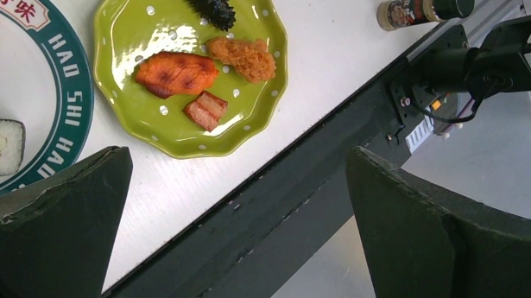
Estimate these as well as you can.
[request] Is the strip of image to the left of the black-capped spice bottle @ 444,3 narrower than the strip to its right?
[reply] No
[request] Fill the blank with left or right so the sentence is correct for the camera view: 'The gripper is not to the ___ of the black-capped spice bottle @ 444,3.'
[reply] Right
